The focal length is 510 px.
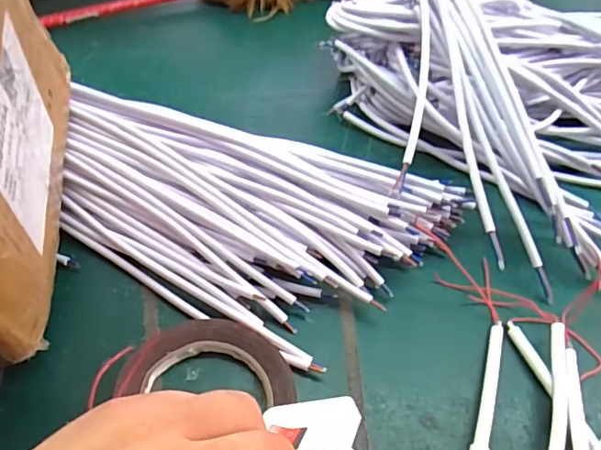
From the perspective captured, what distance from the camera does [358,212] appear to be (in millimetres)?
397

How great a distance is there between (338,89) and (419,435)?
36.9cm

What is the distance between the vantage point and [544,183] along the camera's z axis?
1.291 ft

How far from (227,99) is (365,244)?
0.246 meters

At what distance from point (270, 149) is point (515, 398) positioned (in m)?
0.255

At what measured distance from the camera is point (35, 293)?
0.302m

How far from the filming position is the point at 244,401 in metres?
0.187

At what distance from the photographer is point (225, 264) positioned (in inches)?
14.48

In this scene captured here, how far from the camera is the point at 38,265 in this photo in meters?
0.306

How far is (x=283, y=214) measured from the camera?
1.279 feet

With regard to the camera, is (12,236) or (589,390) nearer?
(12,236)

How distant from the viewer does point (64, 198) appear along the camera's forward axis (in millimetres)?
388

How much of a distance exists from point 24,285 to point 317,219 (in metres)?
0.204

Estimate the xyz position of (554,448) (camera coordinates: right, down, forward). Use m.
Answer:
(0.147, 0.131, 0.298)

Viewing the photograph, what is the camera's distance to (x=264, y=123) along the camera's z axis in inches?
20.28

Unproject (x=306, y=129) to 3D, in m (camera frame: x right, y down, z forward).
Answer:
(0.004, -0.092, 0.512)

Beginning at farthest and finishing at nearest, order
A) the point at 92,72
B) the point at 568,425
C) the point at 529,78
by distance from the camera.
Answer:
the point at 92,72, the point at 529,78, the point at 568,425

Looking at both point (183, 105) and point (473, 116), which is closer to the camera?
point (473, 116)

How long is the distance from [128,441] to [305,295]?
0.715ft

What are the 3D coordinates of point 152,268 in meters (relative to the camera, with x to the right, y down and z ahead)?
(-0.110, 0.033, 0.372)

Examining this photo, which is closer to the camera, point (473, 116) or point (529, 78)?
point (473, 116)

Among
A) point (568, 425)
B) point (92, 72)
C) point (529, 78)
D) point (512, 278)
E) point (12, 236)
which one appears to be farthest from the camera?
point (92, 72)

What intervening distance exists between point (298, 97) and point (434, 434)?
362 millimetres
